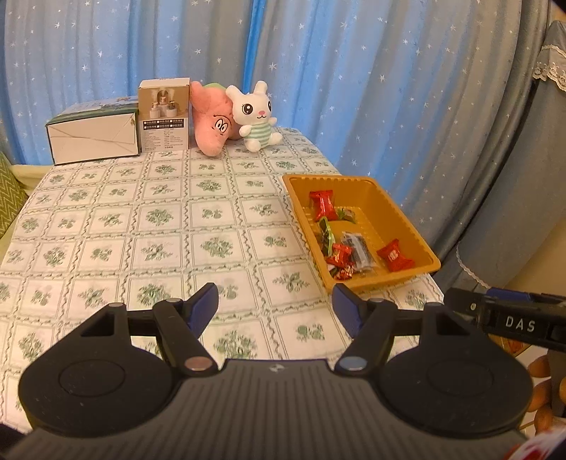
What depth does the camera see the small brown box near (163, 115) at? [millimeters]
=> 597 millimeters.
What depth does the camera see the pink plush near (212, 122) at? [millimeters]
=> 654 millimeters.
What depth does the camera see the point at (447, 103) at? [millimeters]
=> 879 millimeters.
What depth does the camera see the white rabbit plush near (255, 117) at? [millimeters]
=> 655 millimeters.
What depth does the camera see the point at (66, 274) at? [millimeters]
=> 324 millimeters.
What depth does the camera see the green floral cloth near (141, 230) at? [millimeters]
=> 431 millimeters.
